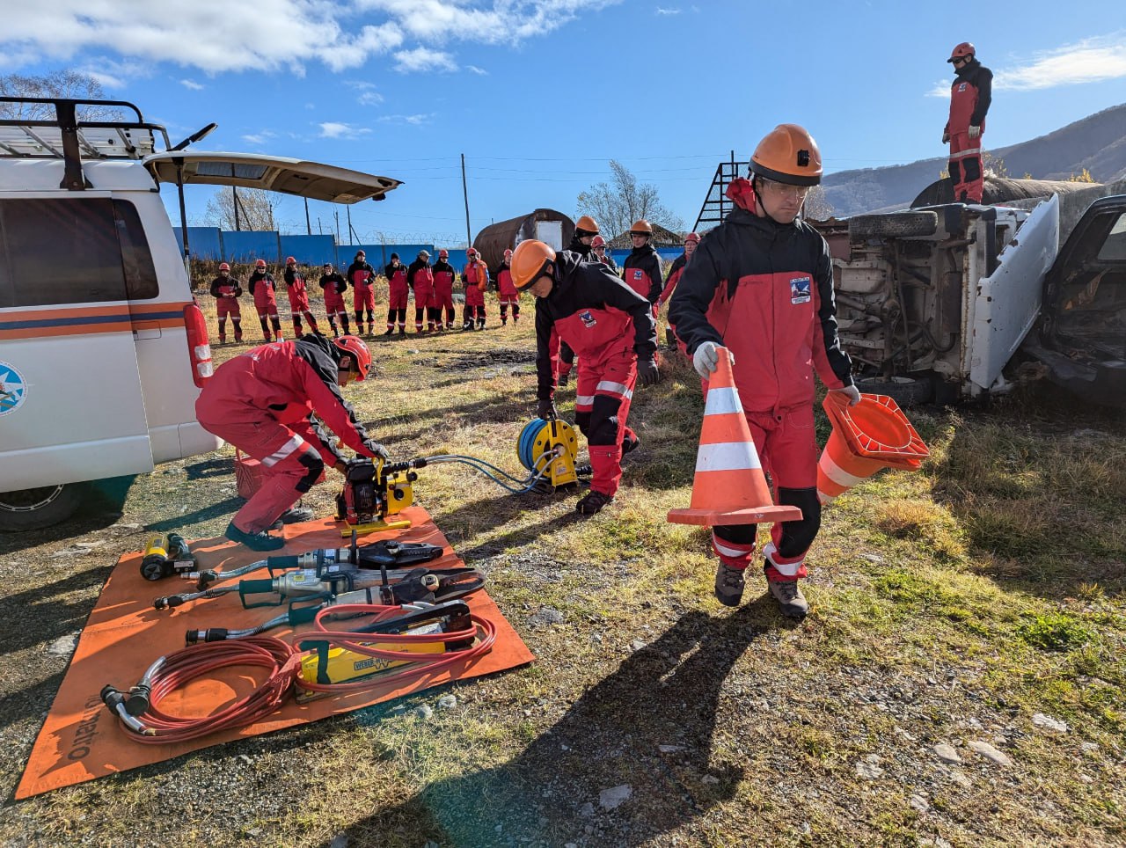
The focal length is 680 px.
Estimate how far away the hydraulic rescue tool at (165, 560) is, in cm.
409.4
